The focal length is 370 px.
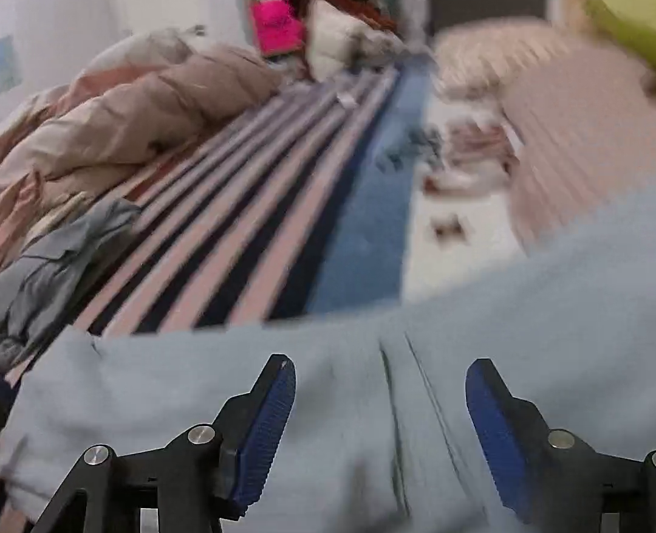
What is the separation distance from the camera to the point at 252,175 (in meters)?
0.526

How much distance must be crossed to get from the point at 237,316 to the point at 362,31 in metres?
1.737

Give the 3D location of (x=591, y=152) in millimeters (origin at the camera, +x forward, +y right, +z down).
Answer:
(219, 194, -87)

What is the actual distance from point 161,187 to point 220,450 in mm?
625

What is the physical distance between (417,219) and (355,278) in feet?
0.288

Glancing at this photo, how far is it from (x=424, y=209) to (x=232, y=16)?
3.046 meters

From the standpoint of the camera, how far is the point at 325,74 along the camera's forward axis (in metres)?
1.670

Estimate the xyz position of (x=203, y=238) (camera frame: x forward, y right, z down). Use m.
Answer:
(0.403, -0.141, -0.031)

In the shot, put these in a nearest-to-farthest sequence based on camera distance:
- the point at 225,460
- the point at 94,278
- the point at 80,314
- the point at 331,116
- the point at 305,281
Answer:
the point at 225,460
the point at 305,281
the point at 80,314
the point at 94,278
the point at 331,116

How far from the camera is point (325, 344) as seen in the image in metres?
0.221

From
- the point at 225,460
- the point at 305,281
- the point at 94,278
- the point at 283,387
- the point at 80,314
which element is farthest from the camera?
the point at 94,278

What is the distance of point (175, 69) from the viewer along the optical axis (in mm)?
730

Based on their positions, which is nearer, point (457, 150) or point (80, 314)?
point (80, 314)

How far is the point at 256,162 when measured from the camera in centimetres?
56.6

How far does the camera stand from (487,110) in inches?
20.04

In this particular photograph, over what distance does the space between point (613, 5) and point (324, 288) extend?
1.610 ft

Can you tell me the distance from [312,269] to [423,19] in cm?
153.1

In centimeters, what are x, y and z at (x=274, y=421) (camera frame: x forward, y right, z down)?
(9.4, -1.5, 4.1)

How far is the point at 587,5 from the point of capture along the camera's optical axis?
35.9cm

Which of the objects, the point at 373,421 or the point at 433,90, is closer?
the point at 373,421

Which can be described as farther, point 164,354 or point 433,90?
point 433,90

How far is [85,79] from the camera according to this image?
25.98 inches

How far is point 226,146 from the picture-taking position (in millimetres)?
706
